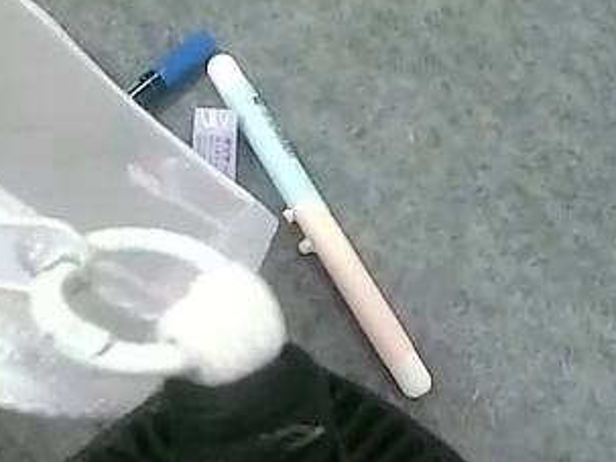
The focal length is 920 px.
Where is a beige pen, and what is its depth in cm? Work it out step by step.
Position in the image: (308, 208)
Endpoints: (210, 59), (419, 396)
Size in pixels = sqrt((419 - 210)^2 + (396 - 59)^2) = 397 px
Real size: about 14.1 cm
Distance = focal length * real size / size in pixels = 920 * 14.1 / 397 = 32.7 cm
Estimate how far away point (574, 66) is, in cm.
38.0
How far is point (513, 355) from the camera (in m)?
0.341
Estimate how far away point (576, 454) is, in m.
0.337
